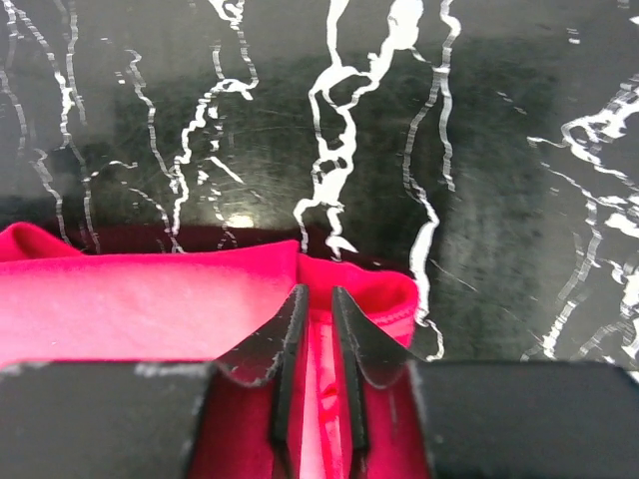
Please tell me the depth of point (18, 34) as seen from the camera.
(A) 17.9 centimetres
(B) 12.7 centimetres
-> (A)
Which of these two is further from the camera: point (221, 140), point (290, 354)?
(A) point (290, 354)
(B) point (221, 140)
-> (B)
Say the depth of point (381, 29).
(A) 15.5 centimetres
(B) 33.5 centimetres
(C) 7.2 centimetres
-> (A)
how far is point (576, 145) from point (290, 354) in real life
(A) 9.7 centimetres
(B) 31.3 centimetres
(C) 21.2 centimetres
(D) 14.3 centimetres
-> (D)
